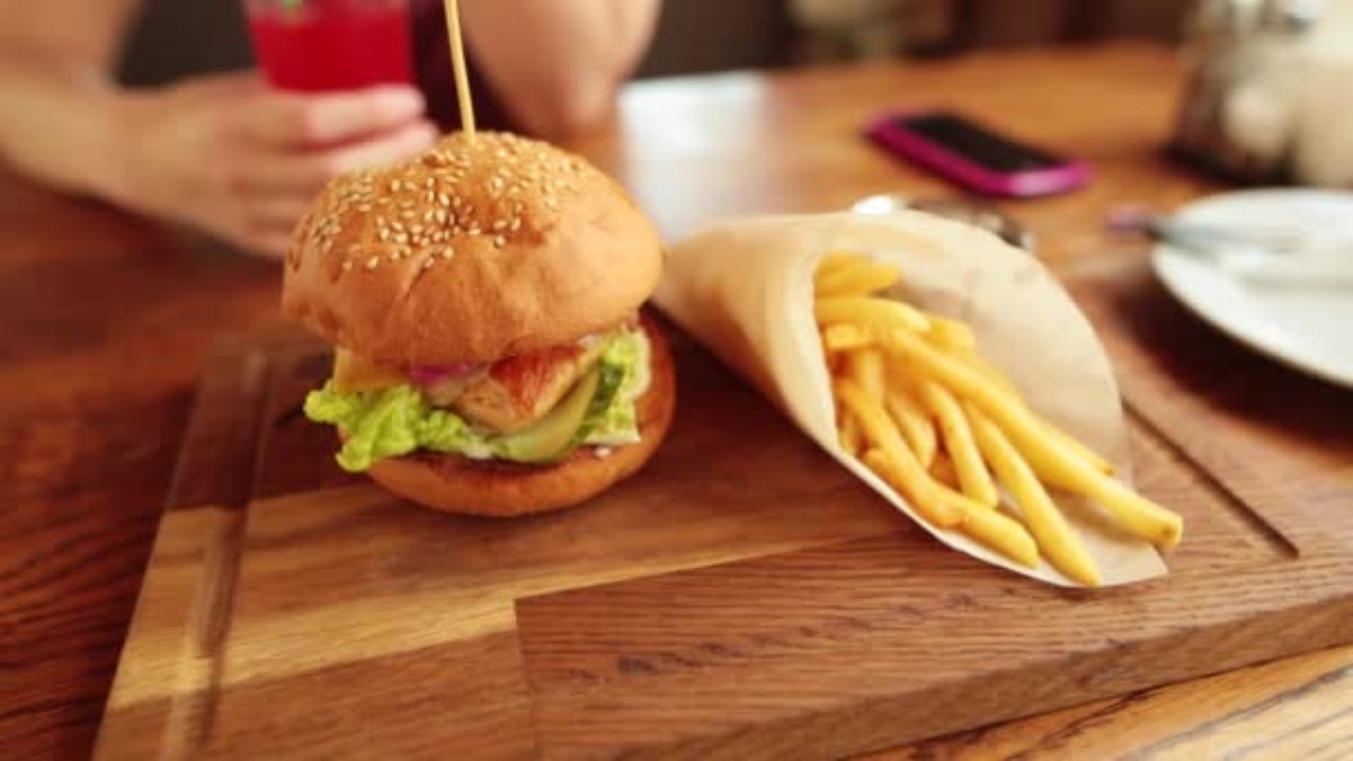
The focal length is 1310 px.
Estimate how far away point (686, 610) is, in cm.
34.8
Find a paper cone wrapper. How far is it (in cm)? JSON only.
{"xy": [940, 279], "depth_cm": 43.2}
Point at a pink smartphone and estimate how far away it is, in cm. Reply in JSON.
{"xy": [975, 154], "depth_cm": 62.3}
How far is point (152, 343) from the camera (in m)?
0.485
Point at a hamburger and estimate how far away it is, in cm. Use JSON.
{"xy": [484, 328], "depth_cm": 35.4}
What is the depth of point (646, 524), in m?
0.381
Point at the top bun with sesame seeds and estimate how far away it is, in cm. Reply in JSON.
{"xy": [470, 257], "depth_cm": 35.8}
